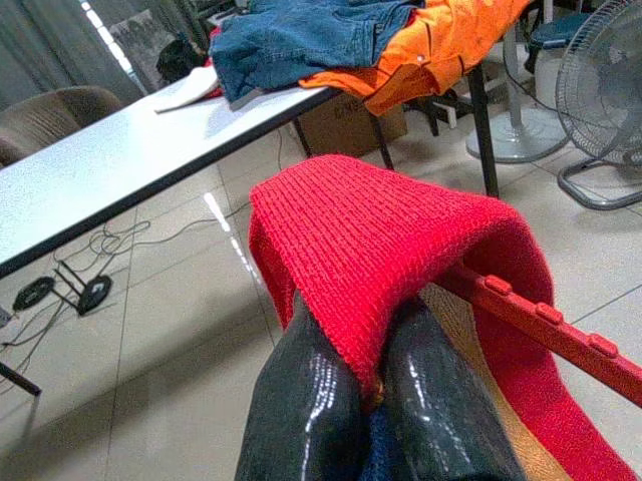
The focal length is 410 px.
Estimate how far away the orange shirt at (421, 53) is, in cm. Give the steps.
Actual span ≈ 13.1 cm
Endpoints: (405, 28), (445, 90)
Apparent span = √((445 - 405)² + (90 - 28)²) = 74 px
Distance from the camera = focal length · actual span / apparent span = 410 · 13.1 / 74 = 72.6 cm
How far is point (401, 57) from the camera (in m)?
0.701
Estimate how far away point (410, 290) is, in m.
0.067
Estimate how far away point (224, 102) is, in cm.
81.5
